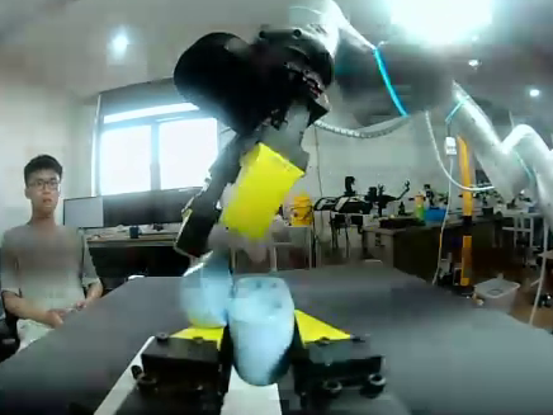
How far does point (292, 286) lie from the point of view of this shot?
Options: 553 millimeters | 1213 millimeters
553 millimeters
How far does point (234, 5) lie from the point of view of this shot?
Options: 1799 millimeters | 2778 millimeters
1799 millimeters
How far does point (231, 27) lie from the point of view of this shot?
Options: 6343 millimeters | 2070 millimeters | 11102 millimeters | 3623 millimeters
2070 millimeters
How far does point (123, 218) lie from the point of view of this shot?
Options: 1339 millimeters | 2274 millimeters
2274 millimeters
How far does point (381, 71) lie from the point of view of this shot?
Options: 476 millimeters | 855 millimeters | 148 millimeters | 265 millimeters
265 millimeters
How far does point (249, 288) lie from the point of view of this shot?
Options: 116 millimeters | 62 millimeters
116 millimeters
